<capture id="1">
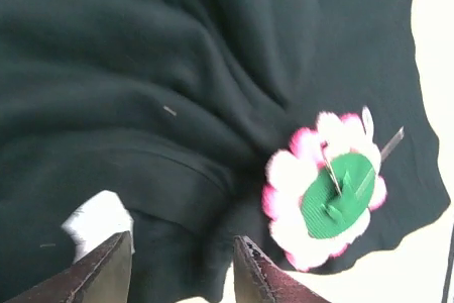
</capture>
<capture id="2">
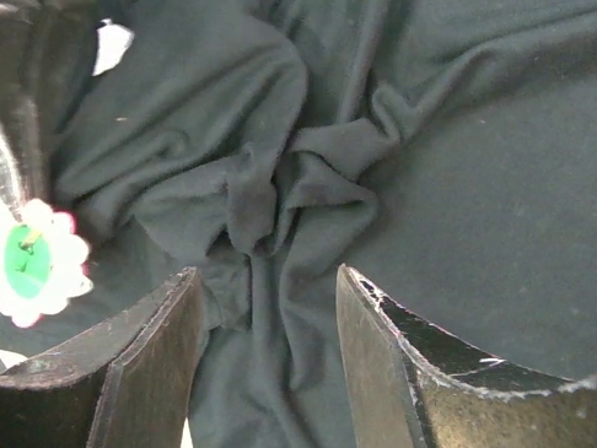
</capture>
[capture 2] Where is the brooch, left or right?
Left
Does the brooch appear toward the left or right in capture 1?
Right
